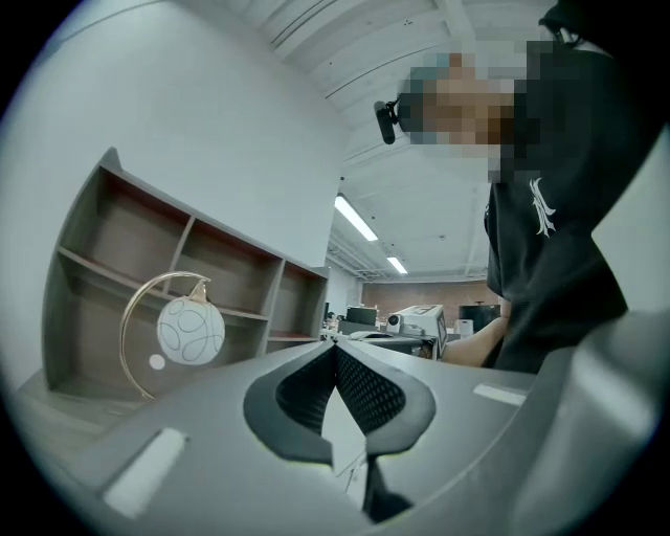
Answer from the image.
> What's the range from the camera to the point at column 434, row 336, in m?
0.20 m
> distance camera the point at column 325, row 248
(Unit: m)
0.94 m
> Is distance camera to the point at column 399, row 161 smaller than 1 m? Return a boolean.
False
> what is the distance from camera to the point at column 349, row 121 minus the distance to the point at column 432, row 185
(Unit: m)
-0.56 m
